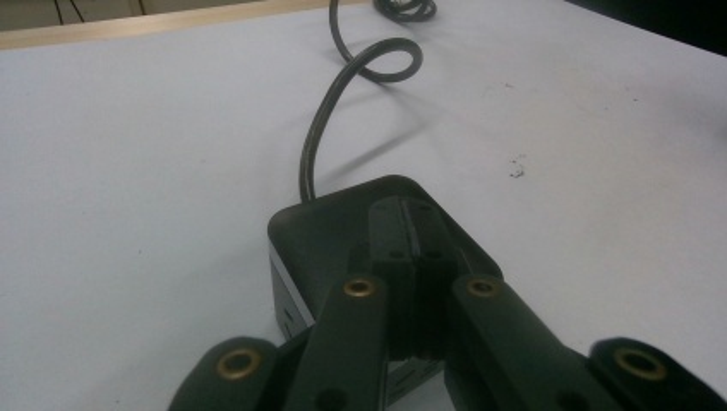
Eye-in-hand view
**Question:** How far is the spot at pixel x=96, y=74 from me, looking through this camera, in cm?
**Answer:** 27.1

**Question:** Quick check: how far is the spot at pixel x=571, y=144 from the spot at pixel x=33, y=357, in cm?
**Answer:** 33.4

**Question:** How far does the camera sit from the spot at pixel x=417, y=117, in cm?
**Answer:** 28.2

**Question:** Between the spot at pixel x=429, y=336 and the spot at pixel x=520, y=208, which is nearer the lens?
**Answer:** spot at pixel x=429, y=336

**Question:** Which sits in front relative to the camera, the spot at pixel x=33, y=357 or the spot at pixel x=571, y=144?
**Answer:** spot at pixel x=33, y=357

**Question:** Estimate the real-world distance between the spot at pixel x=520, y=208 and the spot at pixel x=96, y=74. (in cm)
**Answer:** 31.0

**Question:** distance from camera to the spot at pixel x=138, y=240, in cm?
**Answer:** 17.9

